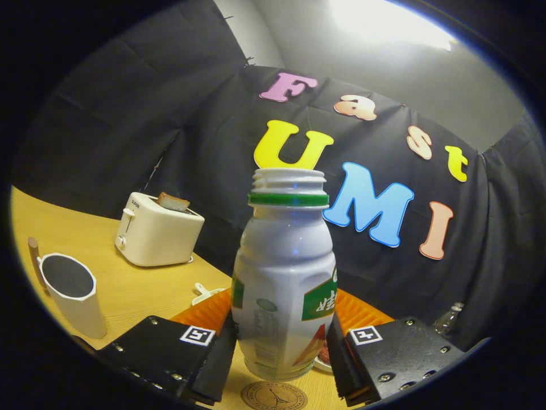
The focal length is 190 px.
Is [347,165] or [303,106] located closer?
[347,165]

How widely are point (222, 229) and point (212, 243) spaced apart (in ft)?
0.26

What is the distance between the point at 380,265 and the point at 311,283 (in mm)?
670

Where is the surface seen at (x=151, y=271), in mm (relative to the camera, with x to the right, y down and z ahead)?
(-285, 169, 337)

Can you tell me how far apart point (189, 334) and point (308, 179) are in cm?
10.2

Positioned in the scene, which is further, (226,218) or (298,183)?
(226,218)

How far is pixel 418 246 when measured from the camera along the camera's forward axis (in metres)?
0.56

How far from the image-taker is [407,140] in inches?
28.12

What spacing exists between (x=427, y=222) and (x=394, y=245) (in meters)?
0.21

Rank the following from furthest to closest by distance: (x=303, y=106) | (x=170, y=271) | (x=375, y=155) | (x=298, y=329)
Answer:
(x=303, y=106)
(x=375, y=155)
(x=170, y=271)
(x=298, y=329)

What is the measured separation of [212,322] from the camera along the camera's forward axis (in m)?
0.08

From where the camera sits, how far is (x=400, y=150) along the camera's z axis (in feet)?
2.31

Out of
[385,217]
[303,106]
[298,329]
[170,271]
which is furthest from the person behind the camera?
[303,106]

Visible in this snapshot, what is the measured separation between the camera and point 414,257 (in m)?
0.56

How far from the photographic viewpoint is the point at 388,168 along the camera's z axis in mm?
689

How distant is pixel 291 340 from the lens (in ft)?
0.24

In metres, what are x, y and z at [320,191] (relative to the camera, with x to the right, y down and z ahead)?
(0.023, -0.008, 0.089)

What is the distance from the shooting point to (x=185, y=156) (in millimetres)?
952

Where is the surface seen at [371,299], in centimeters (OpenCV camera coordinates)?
(36.8, 40.8, 54.4)

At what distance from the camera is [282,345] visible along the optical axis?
0.241 feet

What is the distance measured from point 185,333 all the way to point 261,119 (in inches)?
41.19

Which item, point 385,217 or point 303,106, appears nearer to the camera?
point 385,217

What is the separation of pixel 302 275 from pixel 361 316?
5.4 cm
